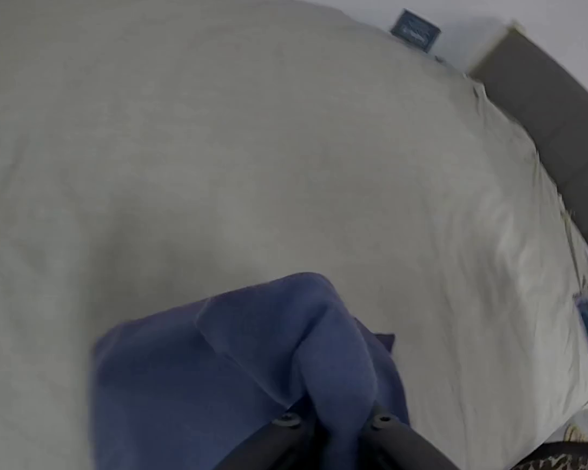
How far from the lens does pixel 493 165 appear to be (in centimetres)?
55.0

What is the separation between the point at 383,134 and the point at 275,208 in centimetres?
24.9

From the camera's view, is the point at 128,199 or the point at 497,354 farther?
the point at 497,354

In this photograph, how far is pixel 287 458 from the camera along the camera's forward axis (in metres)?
0.068

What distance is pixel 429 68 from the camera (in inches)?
31.03

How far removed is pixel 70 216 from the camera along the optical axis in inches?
8.74

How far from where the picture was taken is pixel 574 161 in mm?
578

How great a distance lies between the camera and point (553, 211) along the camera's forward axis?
0.561 m

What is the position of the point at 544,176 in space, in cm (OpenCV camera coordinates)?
(65.6, -18.0, 62.6)

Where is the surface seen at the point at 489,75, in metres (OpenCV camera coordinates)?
(0.689, -0.620, 0.883)

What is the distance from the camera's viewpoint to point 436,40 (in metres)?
0.967

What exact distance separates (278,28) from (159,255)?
1.855 ft

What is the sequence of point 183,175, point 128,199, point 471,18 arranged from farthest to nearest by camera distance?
point 471,18
point 183,175
point 128,199

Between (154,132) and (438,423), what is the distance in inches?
16.13

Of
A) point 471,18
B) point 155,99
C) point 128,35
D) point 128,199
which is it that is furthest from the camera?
point 471,18

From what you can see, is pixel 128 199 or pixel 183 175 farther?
pixel 183 175

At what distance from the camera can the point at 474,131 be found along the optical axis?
61.3cm

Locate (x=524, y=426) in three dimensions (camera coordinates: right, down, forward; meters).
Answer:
(0.284, 0.238, 0.255)

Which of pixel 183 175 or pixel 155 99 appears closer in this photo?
pixel 183 175

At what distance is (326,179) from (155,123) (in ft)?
0.660

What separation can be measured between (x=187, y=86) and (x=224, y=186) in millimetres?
170

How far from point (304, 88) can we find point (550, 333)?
1.824ft

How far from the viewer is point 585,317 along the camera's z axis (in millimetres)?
415
